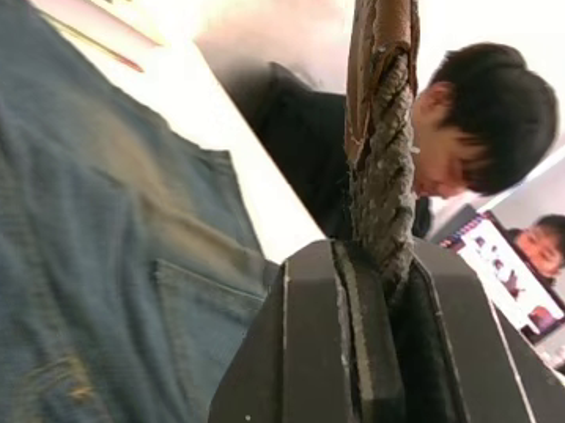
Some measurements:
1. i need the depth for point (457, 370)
6.0 centimeters
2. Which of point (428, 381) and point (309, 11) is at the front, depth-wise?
point (428, 381)
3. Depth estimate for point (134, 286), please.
31.2 centimeters
